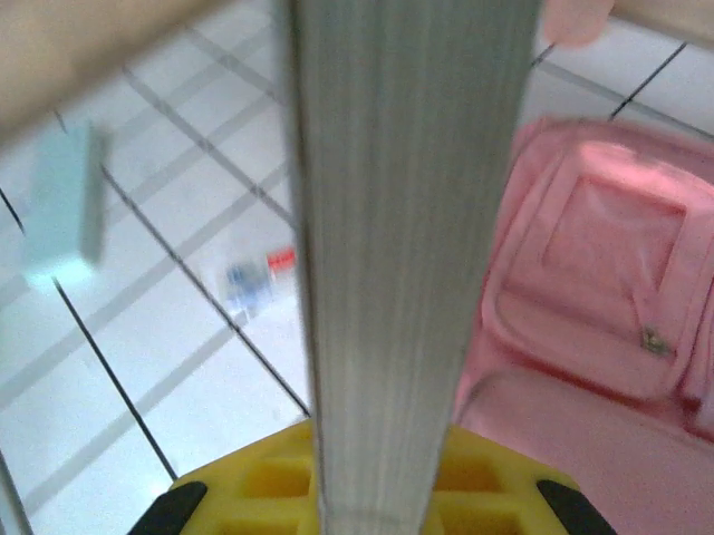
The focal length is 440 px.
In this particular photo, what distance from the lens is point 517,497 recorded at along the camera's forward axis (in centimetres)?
5.9

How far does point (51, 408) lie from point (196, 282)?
15.2cm

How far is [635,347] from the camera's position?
0.247 meters

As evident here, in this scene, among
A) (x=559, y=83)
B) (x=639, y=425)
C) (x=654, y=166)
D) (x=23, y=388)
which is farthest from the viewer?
(x=559, y=83)

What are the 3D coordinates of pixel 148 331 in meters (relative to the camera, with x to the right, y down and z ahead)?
(-0.178, 0.051, 0.376)

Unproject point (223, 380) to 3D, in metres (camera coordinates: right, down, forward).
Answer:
(-0.104, 0.085, 0.343)

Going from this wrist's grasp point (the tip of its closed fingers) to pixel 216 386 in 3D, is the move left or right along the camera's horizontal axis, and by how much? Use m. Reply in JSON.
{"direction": "left", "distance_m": 0.111}

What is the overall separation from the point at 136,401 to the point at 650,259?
1.252ft

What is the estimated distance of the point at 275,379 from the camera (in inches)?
13.27

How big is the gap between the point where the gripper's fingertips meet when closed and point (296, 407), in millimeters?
245

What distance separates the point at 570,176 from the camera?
294 millimetres

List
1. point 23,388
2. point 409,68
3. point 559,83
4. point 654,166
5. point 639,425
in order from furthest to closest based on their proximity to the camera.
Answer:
point 559,83, point 23,388, point 654,166, point 639,425, point 409,68

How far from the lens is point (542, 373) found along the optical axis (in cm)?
25.0

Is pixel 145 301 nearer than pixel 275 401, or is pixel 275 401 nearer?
pixel 275 401

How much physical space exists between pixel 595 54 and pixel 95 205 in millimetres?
536

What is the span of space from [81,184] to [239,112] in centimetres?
18.0

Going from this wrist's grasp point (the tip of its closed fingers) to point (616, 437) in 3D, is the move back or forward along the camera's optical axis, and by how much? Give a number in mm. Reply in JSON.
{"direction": "forward", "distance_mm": 133}

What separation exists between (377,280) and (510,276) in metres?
0.250

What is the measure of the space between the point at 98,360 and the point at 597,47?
1.848 feet

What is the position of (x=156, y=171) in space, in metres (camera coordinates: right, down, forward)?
(-0.214, -0.108, 0.470)

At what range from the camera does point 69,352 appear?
1.242 feet

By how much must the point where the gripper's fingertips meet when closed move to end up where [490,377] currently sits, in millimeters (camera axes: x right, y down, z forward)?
(75, 26, 159)

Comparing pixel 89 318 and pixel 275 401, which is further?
pixel 89 318

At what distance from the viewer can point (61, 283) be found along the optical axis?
417 mm

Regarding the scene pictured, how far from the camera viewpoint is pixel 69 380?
0.366 meters

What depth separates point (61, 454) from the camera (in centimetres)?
33.7
